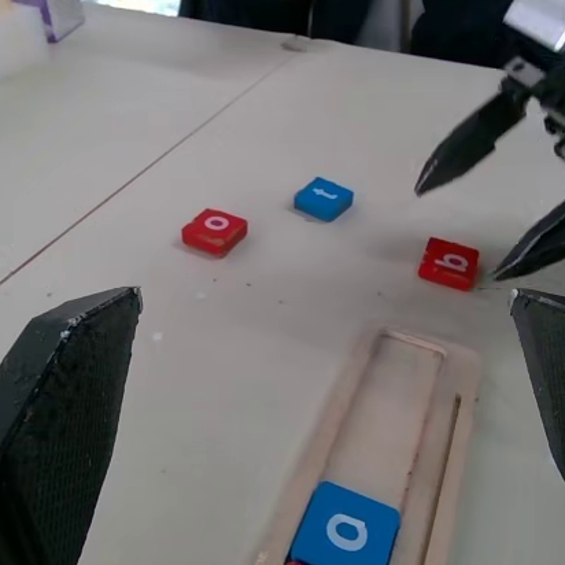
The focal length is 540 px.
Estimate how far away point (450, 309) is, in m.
0.282
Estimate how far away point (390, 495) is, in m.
0.196
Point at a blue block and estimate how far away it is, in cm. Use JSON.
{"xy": [346, 536], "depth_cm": 17.9}
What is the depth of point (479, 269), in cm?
31.0
